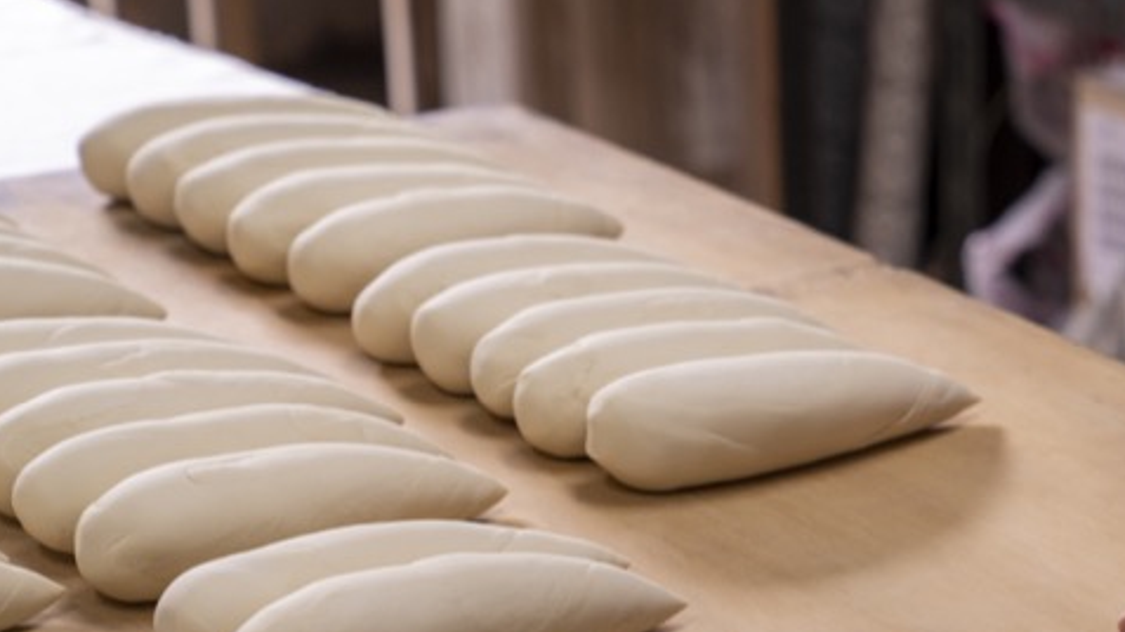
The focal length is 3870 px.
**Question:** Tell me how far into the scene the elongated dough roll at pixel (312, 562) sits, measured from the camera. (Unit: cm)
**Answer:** About 127.6 cm from the camera.

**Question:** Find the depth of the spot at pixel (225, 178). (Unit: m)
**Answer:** 1.565 m, roughly.

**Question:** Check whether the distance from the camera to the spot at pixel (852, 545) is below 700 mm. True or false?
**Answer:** False.

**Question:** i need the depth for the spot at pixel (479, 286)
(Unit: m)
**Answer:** Looks like 1.466 m.

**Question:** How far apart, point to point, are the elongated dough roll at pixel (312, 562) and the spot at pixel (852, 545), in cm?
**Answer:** roughly 19.6 cm

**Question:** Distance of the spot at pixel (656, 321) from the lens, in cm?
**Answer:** 146.1 cm from the camera.

